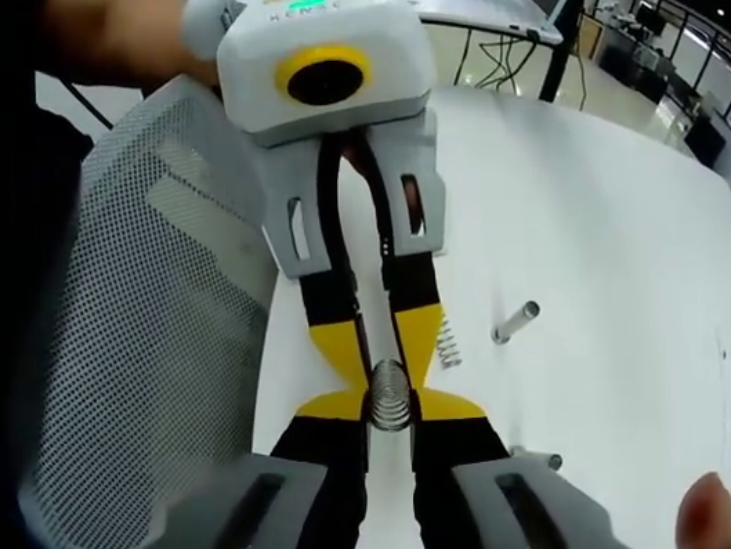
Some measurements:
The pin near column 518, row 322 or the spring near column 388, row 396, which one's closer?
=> spring
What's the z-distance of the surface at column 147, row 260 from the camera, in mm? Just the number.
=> 167
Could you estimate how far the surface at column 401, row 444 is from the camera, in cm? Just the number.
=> 17.9
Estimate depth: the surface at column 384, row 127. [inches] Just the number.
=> 4.3
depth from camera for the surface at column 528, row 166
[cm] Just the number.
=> 30.5
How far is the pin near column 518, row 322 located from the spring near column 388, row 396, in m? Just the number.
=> 0.108
